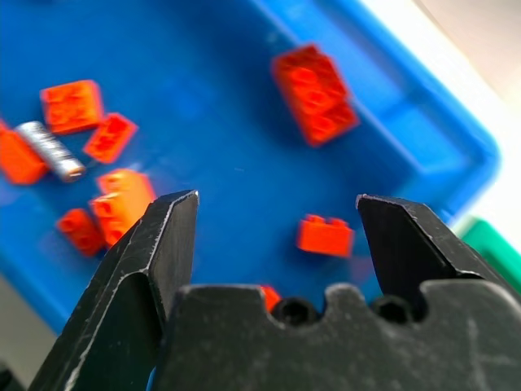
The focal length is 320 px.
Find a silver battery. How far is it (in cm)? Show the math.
Location: (53, 152)
Edges: (24, 123), (77, 178)
Span in pixels = sqrt((77 - 24)^2 + (178 - 123)^2) = 76 px
Physical span: about 5.0 cm
Depth = focal length * physical span / span in pixels = 320 * 5.0 / 76 = 21.1 cm
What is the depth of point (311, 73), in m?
0.199
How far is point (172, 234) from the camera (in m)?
0.074
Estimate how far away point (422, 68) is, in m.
0.218
